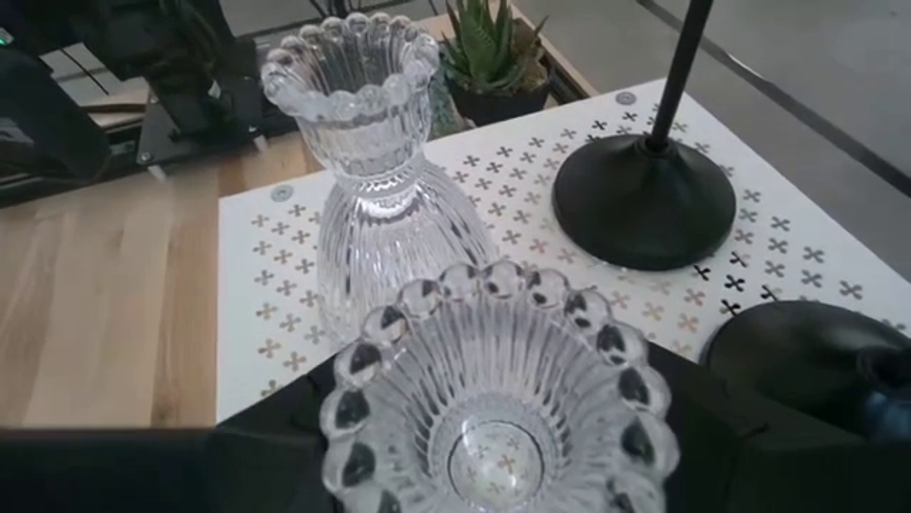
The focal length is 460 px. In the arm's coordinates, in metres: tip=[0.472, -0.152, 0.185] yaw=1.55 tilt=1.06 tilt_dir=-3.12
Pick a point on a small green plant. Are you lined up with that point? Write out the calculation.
Small green plant: pixel (491, 57)
Spot straight below the gripper: (502, 405)
Offset right in the image ≈ 0.011 m, after correcting for the viewing angle (in raw pixels, the point is left of the landing spot)
Offset up in the image ≈ 0.318 m
Image right, in the arm's axes = (cos(yaw), sin(yaw)) = (cos(1.55), sin(1.55)) = (0.021, 1.000)
Image up, in the arm's axes = (-sin(yaw), cos(yaw)) = (-1.000, 0.021)
Move = offset right * image right + offset up * image up = 0.011 * (0.021, 1.000) + 0.318 * (-1.000, 0.021) = (-0.318, 0.018) m
Target = tip + move = (0.472, -0.152) + (-0.318, 0.018) = (0.154, -0.134) m
Distance to move = sqrt((-0.318)^2 + 0.018^2) = 0.319 m
Lined up (within 0.02 m)? 0.319 >= 0.02, so no
